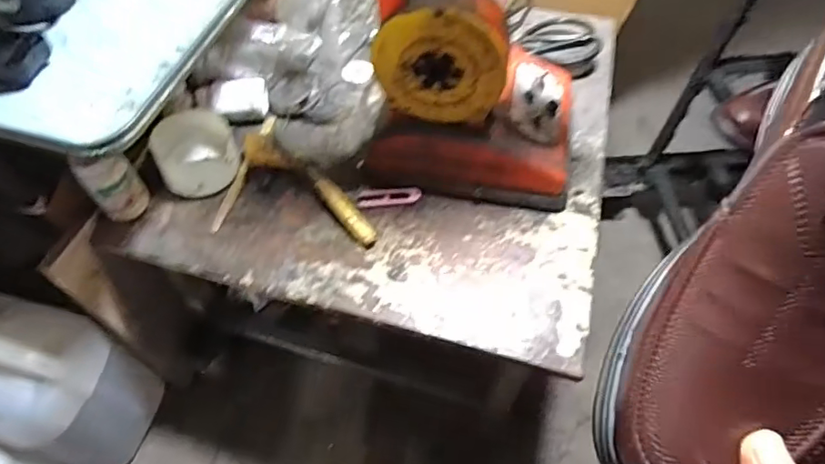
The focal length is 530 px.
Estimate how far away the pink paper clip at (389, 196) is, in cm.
61.9
